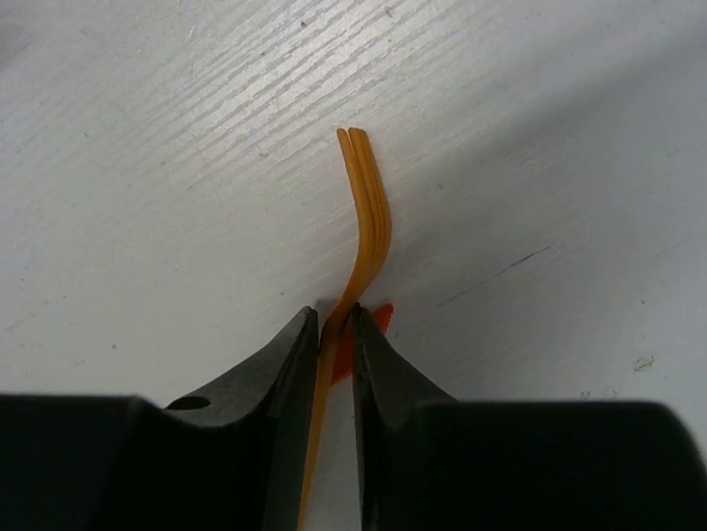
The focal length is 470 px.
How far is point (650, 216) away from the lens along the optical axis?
0.135 m

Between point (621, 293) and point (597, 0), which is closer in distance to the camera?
point (597, 0)

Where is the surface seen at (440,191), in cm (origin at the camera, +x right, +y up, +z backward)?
(2.6, 2.2, -13.9)

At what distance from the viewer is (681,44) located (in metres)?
0.123

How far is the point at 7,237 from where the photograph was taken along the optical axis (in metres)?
0.155

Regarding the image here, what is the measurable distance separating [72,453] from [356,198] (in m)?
0.114

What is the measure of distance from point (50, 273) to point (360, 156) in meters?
0.112

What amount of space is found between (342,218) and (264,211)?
2.4cm

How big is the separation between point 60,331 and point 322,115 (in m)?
0.118

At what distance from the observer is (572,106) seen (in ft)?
0.424

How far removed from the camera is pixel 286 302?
15.2cm

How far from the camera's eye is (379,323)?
0.488 feet

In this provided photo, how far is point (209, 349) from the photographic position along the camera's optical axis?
6.28 inches

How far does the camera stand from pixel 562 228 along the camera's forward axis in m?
0.138

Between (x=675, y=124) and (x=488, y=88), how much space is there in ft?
0.172

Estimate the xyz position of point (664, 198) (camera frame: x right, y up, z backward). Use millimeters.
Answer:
(89, 19, -133)

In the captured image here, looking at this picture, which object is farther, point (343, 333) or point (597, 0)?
point (343, 333)

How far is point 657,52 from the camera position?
0.124 m

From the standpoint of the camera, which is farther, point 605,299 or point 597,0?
point 605,299

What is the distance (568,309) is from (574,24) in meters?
0.081

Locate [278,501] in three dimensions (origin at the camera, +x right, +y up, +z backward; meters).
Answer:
(-0.016, -0.049, -0.096)
